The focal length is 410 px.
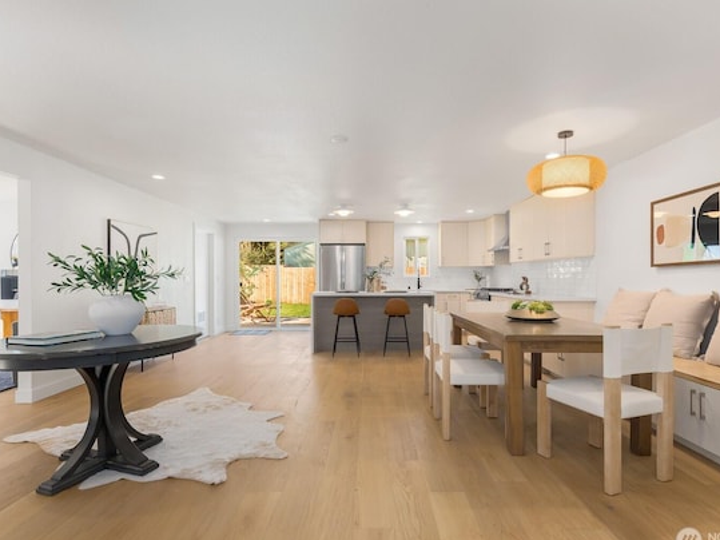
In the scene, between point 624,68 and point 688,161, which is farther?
point 688,161

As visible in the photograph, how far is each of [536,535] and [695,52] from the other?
2.57 meters

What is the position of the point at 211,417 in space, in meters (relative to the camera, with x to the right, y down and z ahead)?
(-1.19, 1.19, 3.36)

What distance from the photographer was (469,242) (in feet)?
27.2

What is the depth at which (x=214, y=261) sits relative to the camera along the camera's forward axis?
340 inches

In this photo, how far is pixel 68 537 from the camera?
6.05 ft

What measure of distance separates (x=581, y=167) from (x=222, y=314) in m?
7.68

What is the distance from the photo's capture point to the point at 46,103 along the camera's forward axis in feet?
9.61

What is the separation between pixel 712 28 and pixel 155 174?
495 centimetres

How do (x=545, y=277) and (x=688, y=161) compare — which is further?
(x=545, y=277)

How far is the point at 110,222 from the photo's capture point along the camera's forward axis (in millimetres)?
5097

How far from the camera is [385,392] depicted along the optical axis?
4.10 metres

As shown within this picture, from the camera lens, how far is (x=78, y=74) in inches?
98.1

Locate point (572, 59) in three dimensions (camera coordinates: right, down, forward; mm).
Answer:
(1164, -1150, 2241)

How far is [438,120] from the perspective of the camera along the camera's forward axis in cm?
316

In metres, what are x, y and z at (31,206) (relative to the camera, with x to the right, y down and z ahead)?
(-3.06, -0.59, 3.96)

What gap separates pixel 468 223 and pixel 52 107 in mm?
6876

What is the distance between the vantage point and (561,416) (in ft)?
10.9

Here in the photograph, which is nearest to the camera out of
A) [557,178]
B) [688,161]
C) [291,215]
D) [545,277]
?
[557,178]

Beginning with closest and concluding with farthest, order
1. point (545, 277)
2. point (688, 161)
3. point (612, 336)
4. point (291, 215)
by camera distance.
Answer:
point (612, 336), point (688, 161), point (545, 277), point (291, 215)

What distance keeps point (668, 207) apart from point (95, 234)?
590cm

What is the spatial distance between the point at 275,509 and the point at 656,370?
2.14 m

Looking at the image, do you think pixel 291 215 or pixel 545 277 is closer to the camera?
pixel 545 277
